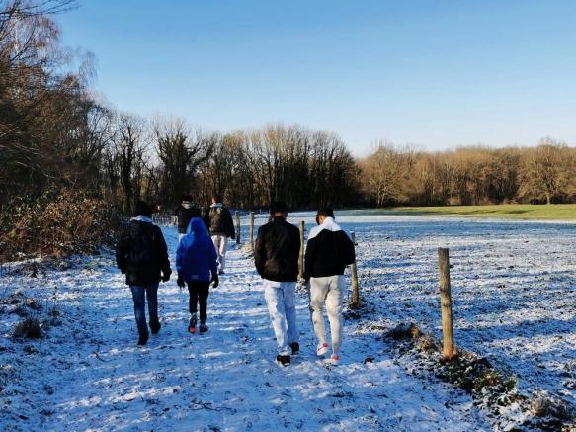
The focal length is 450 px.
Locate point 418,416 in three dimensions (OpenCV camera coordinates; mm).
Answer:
(1401, 2150, 4817)

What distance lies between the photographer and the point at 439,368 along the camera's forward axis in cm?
602

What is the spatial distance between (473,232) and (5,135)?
80.5ft

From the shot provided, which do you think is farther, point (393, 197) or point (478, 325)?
point (393, 197)

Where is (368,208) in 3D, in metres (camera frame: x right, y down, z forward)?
(13.49, -1.33, 75.65)

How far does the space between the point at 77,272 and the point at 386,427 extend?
1009 cm

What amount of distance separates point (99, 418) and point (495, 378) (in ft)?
14.5

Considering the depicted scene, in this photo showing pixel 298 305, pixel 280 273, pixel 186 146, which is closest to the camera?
pixel 280 273

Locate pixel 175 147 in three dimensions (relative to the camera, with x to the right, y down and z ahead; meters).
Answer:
(-15.66, -9.53, 64.07)

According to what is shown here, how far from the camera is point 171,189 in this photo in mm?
62987

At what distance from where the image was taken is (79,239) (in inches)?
571

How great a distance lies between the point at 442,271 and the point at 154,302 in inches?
175

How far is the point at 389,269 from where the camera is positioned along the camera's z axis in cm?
1411

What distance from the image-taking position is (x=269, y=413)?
4.76m

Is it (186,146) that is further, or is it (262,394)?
(186,146)

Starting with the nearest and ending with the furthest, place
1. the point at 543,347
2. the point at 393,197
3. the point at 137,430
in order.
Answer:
the point at 137,430 → the point at 543,347 → the point at 393,197

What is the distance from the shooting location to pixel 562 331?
26.7 ft

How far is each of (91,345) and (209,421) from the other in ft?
10.7

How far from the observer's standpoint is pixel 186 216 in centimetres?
1260

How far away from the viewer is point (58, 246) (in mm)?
13476

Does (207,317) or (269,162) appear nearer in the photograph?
(207,317)

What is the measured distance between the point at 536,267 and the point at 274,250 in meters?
11.6

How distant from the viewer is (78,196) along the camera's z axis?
16.3 meters
